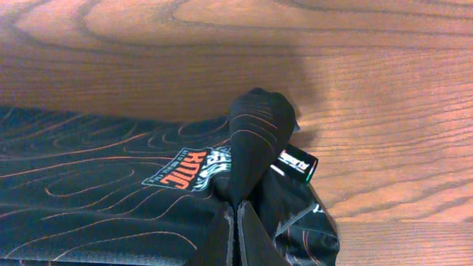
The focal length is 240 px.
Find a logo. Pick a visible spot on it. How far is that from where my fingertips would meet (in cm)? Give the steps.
Where the fingertips would meet: at (233, 220), depth ≈ 9.5 cm
Logo: at (196, 165), depth ≈ 27.5 cm
Ahead = object depth − fingertip depth = 27.5 − 9.5 = 18.0 cm
Right of the fingertips ≈ -4.3 cm
Down from the fingertips ≈ 0.3 cm
Total distance = √(ahead² + right² + down²) = √(18.0² + (-4.3)² + 0.3²) = 18.5 cm
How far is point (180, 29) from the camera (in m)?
0.270
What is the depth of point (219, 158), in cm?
27.1
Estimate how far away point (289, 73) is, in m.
0.265
